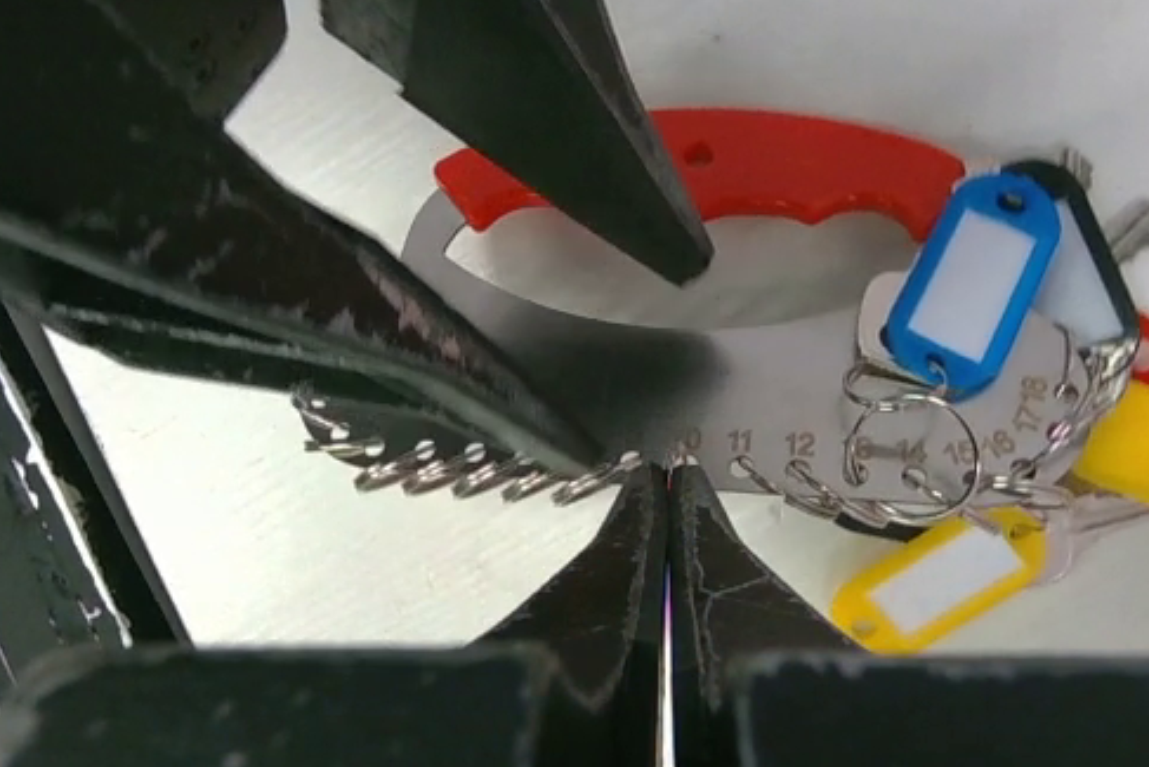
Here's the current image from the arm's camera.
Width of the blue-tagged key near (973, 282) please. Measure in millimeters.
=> 21 mm
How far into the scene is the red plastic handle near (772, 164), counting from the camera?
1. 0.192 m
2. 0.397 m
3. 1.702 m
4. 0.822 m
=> 1
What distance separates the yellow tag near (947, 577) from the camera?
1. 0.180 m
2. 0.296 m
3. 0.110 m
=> 1
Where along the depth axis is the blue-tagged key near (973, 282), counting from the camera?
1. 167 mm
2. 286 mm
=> 1
